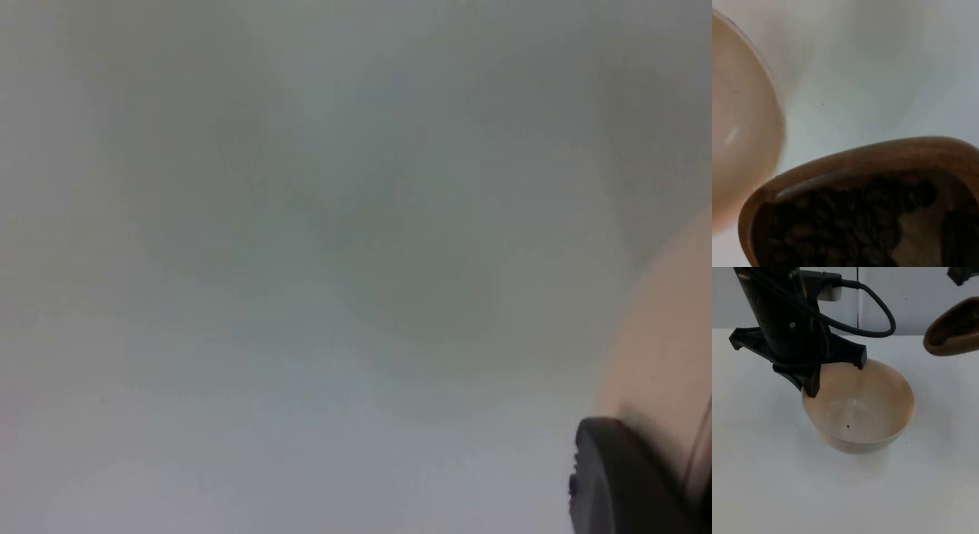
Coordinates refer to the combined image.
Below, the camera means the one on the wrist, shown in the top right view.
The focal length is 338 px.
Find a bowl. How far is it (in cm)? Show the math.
Pixel: (722, 128)
Edge pixels: (731, 23), (731, 223)
Size in the image = 223 − 23 = 200 px
Actual size ≈ 19.7 cm
Distance = focal length × actual size / size in the image = 338 × 19.7 / 200 = 33.3 cm
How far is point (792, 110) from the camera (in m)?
0.338
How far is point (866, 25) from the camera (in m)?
0.333
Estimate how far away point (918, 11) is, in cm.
33.4
